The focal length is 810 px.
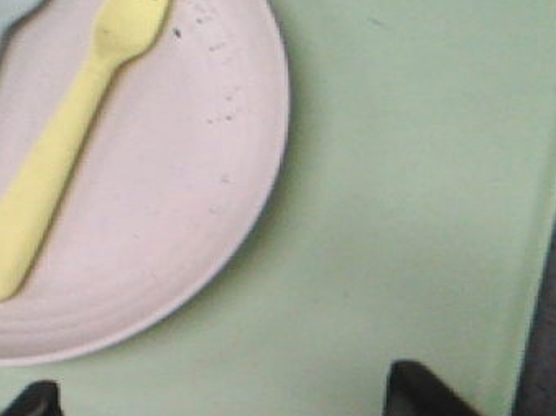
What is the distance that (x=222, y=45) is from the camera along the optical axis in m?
0.318

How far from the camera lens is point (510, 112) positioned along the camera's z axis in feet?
1.065

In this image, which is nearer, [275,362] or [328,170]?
[275,362]

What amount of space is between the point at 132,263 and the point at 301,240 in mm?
63

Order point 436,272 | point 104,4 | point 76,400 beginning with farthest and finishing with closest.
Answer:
point 104,4
point 436,272
point 76,400

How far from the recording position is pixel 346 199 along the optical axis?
0.309 m

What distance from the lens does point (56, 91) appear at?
12.34 inches

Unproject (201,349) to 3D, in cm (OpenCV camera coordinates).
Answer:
(-2.7, 5.0, 28.7)

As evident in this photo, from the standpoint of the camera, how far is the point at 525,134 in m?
0.322

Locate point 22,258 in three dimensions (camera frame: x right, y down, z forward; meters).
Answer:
(-0.091, 0.018, 0.283)

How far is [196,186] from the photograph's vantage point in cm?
30.0

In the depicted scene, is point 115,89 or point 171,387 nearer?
point 171,387

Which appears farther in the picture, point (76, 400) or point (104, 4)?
point (104, 4)

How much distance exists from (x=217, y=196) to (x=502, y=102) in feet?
0.392

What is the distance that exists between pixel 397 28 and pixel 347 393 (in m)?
0.147

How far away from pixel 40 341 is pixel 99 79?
0.104m

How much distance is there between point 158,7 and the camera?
32.3 cm

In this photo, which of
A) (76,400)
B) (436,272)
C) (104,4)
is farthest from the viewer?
(104,4)

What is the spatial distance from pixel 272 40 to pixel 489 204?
102 mm

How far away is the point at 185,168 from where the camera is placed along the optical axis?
11.97 inches

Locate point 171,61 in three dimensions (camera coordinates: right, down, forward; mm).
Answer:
(-42, -58, 320)

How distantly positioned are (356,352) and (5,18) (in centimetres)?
18.6

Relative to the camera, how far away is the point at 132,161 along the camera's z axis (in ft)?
1.001
